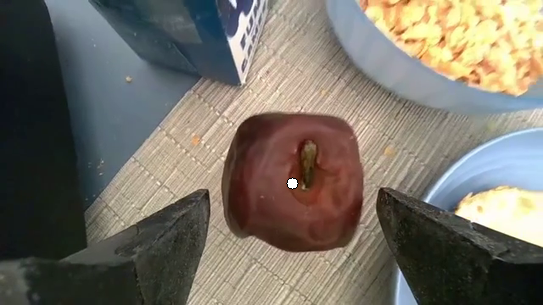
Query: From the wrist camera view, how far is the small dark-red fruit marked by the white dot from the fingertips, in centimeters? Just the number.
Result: 0.9
